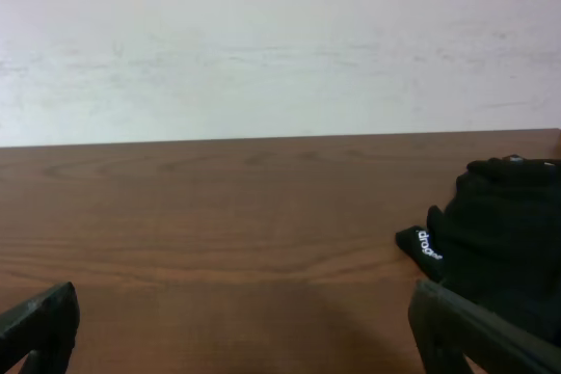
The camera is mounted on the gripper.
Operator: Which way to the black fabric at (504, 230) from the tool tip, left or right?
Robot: Easy: right.
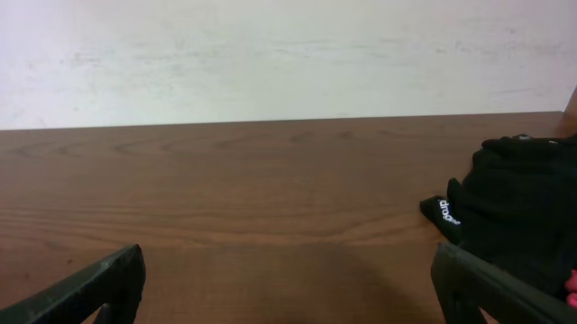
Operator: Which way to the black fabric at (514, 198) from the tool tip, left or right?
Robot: Easy: right.
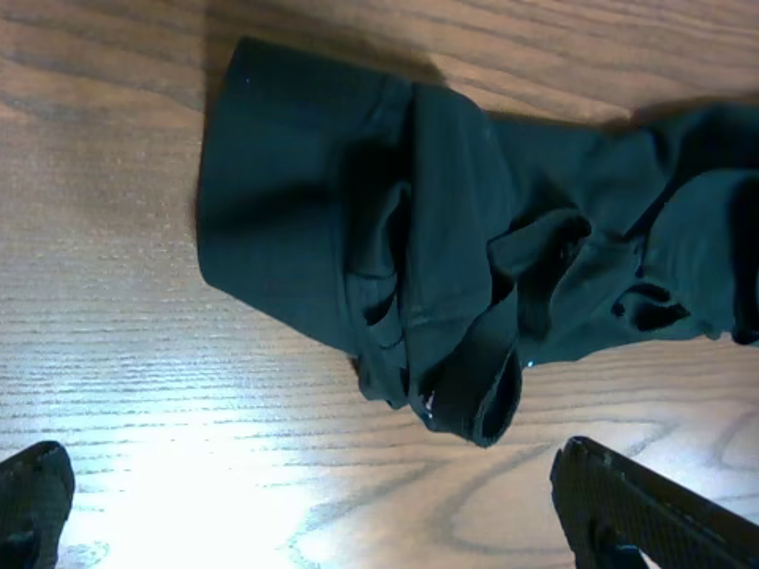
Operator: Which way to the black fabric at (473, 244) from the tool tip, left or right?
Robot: Easy: right.
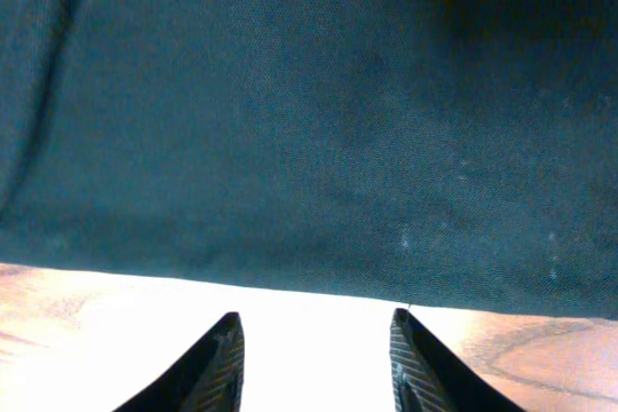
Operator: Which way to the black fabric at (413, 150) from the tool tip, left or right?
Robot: Easy: right.
